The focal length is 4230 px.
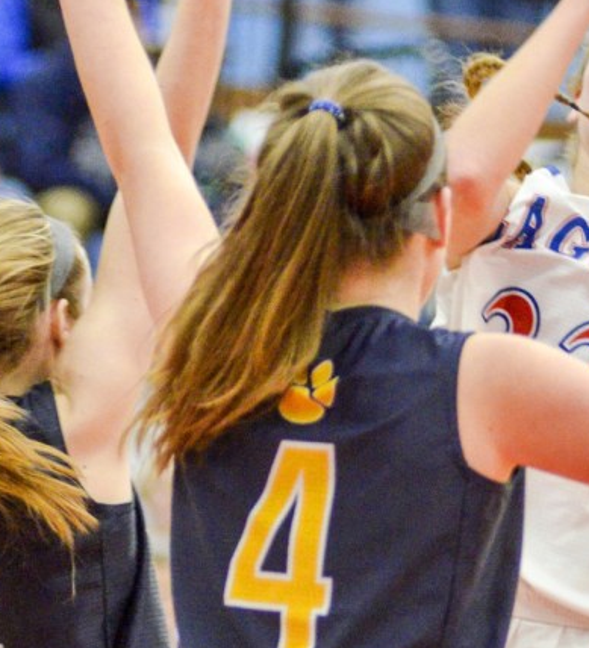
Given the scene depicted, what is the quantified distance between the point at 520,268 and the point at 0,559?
1360 millimetres

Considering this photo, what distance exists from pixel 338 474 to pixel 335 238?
0.32 metres

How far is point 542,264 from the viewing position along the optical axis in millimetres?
7301

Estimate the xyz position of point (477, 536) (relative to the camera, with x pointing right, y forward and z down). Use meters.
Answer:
(0.22, 5.17, 0.26)

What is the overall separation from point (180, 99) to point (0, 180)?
1031 centimetres

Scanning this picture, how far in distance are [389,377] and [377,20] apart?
15.5 metres

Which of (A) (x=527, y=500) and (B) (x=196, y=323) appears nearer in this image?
(B) (x=196, y=323)

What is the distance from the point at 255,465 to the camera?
5242 millimetres

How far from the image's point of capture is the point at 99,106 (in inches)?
237

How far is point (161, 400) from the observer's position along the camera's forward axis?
538cm

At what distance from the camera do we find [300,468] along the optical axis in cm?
519

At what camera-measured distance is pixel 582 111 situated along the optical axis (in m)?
7.28

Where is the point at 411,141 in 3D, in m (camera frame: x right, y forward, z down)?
(0.15, 5.34, -0.23)

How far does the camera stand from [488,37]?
68.8 ft

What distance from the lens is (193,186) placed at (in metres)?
5.82

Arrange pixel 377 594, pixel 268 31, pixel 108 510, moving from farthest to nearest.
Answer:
pixel 268 31
pixel 108 510
pixel 377 594

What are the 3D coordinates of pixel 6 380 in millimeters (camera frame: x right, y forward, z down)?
(-445, 6553, 88)

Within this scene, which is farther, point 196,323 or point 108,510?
point 108,510

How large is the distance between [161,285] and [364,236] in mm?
410

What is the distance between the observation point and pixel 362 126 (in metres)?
5.32

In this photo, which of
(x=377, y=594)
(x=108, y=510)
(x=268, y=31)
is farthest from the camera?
(x=268, y=31)

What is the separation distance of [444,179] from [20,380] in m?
1.31

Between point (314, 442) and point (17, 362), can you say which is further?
point (17, 362)
